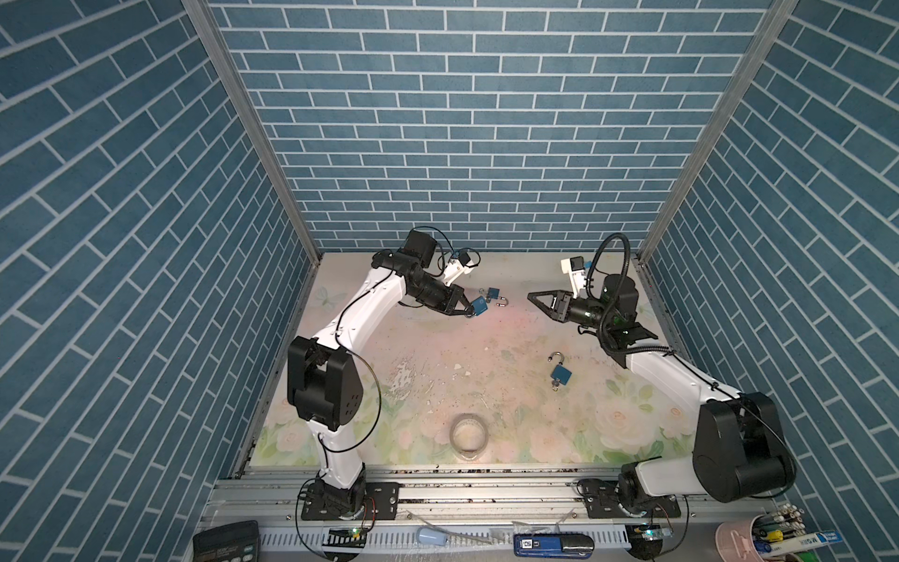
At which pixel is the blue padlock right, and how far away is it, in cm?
(560, 374), 94.2 cm
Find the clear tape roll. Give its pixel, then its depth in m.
(469, 432), 0.848 m
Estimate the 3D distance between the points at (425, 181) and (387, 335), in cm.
47.6
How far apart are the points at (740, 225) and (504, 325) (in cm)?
64.7
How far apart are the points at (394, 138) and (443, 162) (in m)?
0.148
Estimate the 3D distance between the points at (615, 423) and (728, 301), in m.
0.419
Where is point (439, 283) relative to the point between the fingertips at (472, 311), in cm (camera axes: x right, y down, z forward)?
-7.2, -6.6, -7.2
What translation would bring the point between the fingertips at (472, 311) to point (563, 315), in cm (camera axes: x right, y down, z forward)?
19.1, 0.1, -9.2
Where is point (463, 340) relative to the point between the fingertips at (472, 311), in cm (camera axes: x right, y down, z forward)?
-2.3, 10.0, 19.9
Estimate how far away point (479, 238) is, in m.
1.226
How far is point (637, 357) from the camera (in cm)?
60.3
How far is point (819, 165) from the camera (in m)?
0.651
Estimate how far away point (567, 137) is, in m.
0.935
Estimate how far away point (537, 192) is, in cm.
107.1
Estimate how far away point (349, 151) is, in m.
0.967
